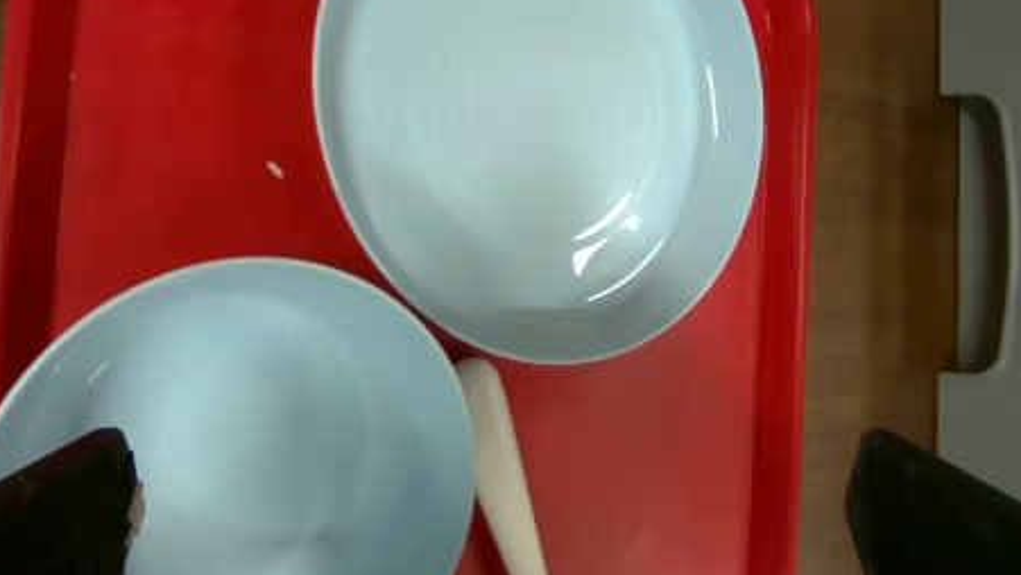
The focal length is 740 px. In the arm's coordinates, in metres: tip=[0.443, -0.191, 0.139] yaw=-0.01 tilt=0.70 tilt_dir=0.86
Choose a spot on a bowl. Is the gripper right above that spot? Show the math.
Bowl: pixel (263, 372)
Going straight down, the gripper lands at: (266, 341)
Gap right in the picture ≈ 0.000 m
Gap up in the picture ≈ -0.009 m
Picture right, in the arm's axes = (cos(yaw), sin(yaw)) = (cos(-0.01), sin(-0.01)) = (1.000, -0.010)
Picture up, in the arm's axes = (-sin(yaw), cos(yaw)) = (0.010, 1.000)
Move = gap right · picture right + gap up · picture up = 0.000 · (1.000, -0.010) + (-0.009) · (0.010, 1.000) = (0.000, -0.009) m
Goal = tip + move = (0.443, -0.191) + (0.000, -0.009) = (0.443, -0.200) m
Length of the move = √(0.000² + (-0.009)²) = 0.009 m
Lined up (within 0.02 m)? 0.009 < 0.02, so yes
